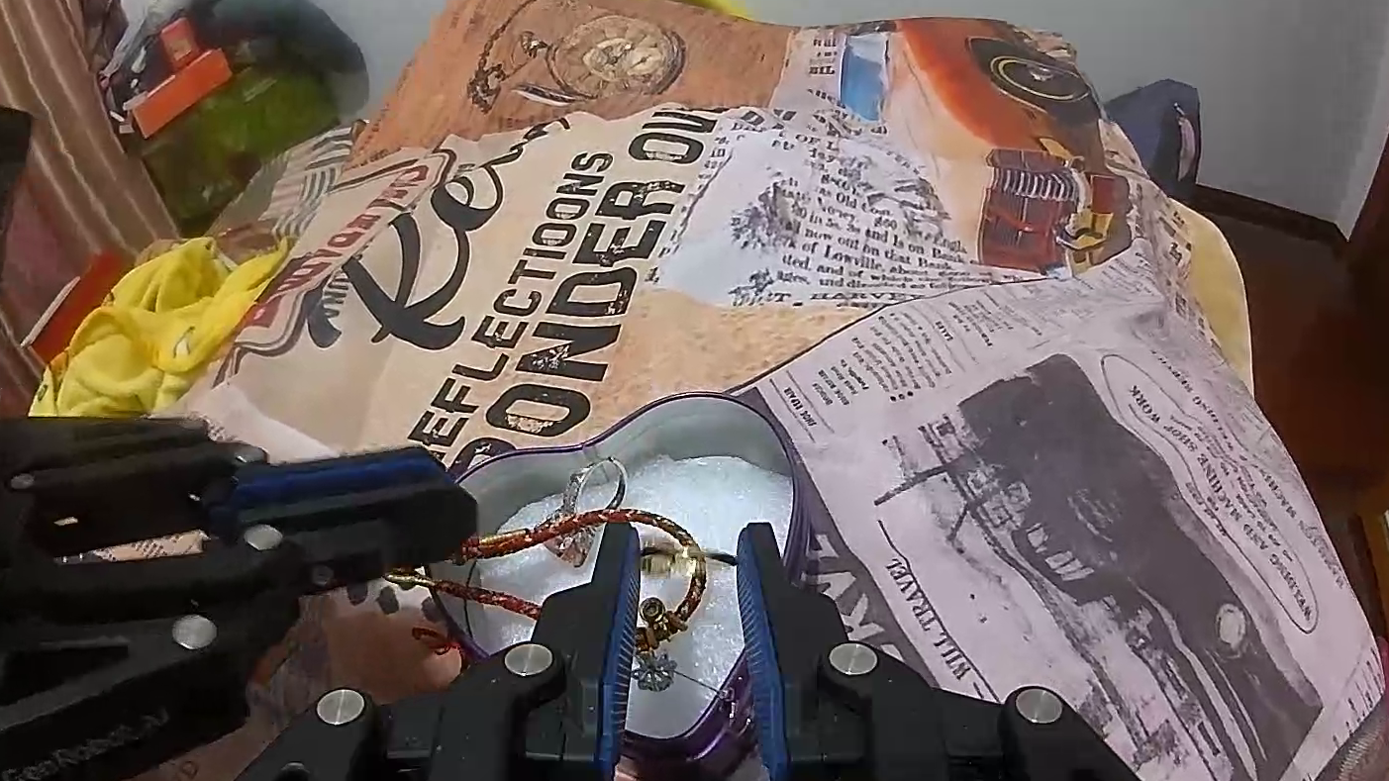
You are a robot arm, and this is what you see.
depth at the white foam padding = 0.161 m
